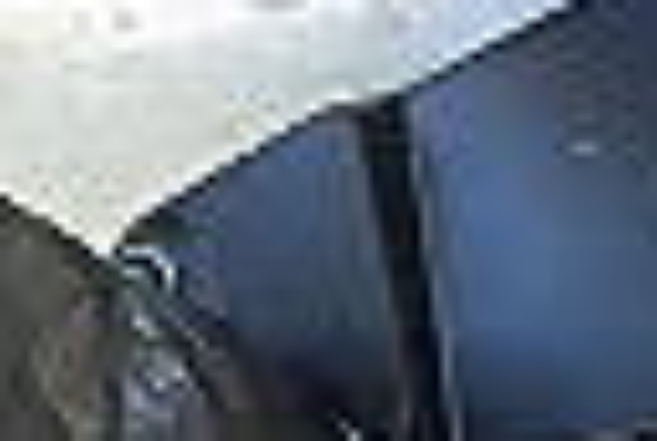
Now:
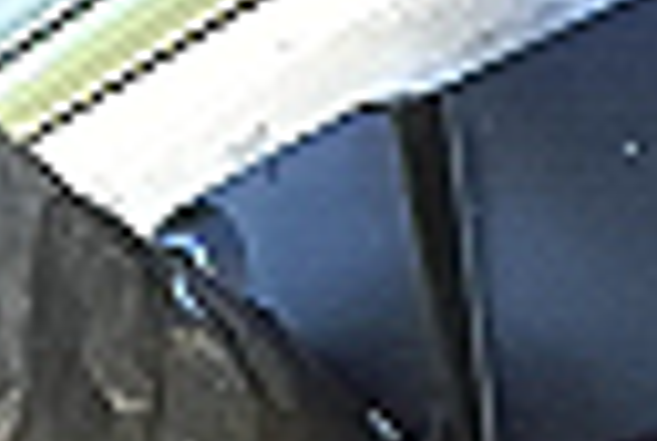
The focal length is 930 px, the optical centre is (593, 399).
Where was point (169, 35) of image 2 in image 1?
out of view
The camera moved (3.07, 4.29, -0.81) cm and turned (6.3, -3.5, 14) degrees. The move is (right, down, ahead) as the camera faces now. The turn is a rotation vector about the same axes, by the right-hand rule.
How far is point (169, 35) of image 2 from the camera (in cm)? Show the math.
Match in image 1: out of view, so can't triangulate
Estimated depth ≈ 89.0 cm
